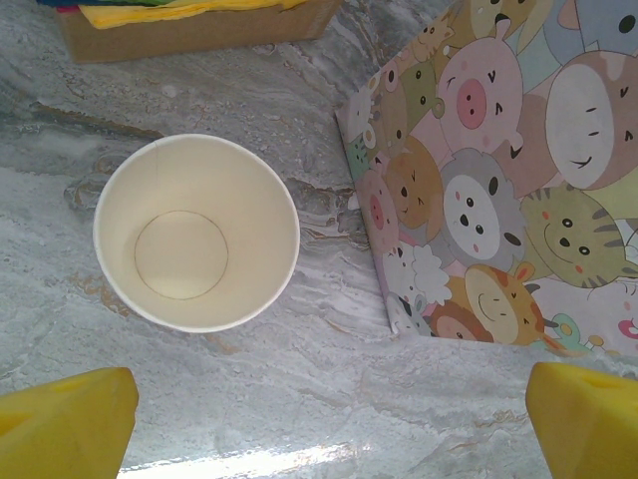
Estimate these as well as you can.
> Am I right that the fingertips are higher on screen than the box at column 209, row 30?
No.
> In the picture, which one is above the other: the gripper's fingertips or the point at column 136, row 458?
The gripper's fingertips appear above the point at column 136, row 458 in the picture.
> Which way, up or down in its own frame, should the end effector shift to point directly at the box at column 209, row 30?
You'd move up.
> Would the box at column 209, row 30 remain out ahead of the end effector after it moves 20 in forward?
No
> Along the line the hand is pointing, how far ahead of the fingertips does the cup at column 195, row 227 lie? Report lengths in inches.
That'd be 7.1 in.
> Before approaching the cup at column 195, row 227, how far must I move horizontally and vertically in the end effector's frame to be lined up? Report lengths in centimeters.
The gripper should go 9.2 cm to the left and 3.7 cm down.
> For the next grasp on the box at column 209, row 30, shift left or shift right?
Pretty sure it's left.
